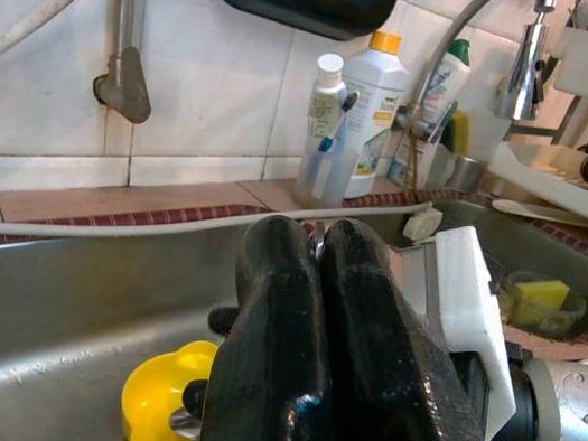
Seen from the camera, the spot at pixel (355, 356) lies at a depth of 2.4 inches.
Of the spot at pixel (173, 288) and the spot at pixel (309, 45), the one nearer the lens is the spot at pixel (173, 288).
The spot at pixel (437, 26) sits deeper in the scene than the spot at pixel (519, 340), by 10.7 inches.
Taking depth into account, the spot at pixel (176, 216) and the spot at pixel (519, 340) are 14.3 inches apart.
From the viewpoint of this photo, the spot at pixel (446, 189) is 32.2 inches away.
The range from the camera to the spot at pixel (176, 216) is 18.8 inches.
